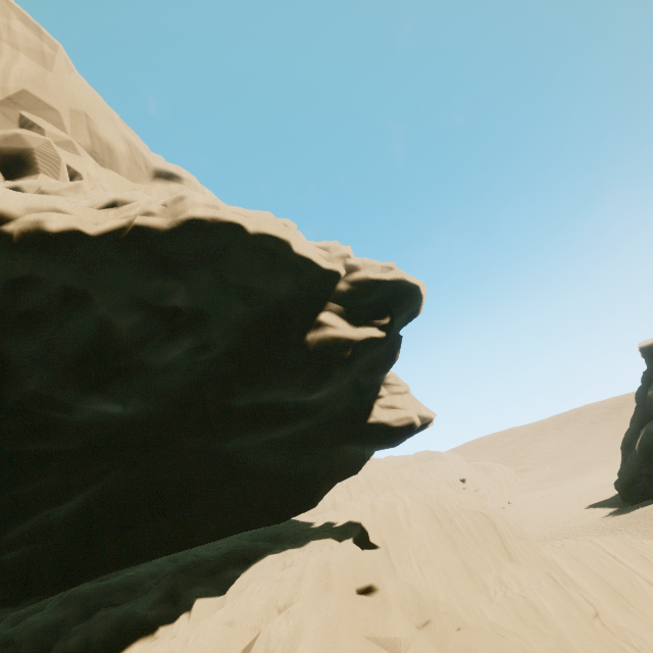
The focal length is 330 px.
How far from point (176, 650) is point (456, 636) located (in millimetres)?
5399

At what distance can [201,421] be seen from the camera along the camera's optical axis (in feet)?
30.1

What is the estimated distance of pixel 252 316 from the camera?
8.76 metres

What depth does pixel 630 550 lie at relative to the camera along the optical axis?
16688mm

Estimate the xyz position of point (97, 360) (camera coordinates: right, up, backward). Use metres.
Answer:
(-5.34, -0.80, -7.61)

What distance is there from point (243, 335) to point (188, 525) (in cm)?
609

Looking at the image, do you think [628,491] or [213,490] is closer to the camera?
[213,490]

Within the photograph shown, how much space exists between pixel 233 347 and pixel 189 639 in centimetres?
584

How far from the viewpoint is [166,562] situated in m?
13.5

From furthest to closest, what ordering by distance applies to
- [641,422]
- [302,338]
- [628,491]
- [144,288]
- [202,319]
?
[641,422], [628,491], [302,338], [202,319], [144,288]

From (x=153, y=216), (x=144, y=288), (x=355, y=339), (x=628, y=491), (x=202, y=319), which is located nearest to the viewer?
(x=153, y=216)

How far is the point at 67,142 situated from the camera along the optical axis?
63.1 ft

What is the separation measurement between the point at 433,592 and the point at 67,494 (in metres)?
10.5

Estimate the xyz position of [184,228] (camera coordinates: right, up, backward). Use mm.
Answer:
(-3019, 2089, -6926)

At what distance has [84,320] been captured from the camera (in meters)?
7.21

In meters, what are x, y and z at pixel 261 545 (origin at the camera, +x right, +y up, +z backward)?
(-2.45, -8.27, -12.34)

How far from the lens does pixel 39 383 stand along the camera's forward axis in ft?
24.6

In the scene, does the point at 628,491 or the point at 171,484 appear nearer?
the point at 171,484

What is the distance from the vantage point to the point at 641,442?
3162cm

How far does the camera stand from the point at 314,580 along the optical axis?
21.2 feet

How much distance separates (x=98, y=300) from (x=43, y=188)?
6.91 metres

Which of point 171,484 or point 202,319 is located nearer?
point 202,319

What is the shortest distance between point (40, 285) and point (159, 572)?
11.8 meters
